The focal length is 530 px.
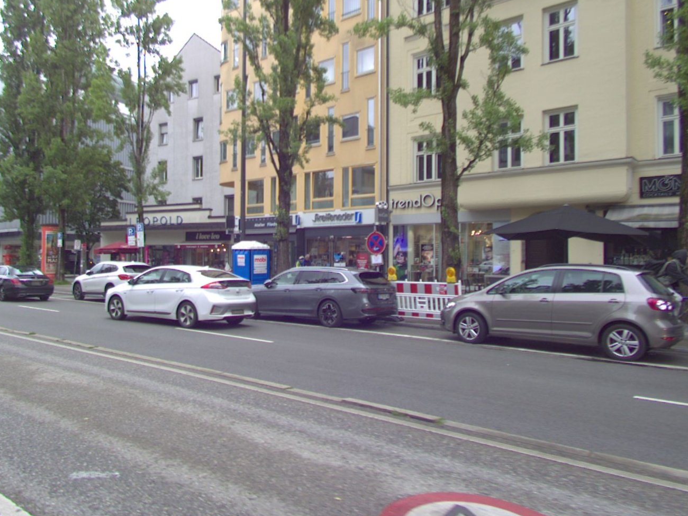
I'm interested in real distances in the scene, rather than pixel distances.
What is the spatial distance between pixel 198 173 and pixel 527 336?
4124 cm

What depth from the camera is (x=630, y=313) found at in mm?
9386

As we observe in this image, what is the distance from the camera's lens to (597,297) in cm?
972

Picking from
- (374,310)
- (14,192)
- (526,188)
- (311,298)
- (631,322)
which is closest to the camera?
(631,322)

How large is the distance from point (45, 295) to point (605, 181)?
20636mm

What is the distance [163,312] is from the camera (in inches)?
481

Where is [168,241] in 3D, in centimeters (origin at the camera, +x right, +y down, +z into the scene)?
(-1376, -129, 3994)

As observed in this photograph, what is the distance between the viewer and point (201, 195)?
42337mm

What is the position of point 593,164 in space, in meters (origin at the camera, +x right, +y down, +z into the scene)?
(8.52, -3.15, 19.51)

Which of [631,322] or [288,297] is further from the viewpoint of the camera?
[288,297]

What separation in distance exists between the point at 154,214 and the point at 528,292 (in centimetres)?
3535

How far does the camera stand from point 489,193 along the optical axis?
21656mm

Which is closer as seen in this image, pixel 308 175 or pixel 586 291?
pixel 586 291

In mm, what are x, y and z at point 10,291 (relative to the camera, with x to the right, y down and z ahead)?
(-12588, 1275, 18574)

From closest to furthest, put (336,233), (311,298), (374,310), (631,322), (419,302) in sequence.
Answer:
(631,322) < (374,310) < (311,298) < (419,302) < (336,233)

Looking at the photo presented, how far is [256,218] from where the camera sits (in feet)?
99.9

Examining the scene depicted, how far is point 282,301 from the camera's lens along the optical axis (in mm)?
13769

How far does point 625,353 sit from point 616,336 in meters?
0.28

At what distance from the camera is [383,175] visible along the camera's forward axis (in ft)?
83.7

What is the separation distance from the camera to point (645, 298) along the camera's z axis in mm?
9374

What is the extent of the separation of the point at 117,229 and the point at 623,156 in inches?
1415

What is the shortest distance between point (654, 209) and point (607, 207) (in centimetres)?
144

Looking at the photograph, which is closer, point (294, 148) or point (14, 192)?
point (294, 148)
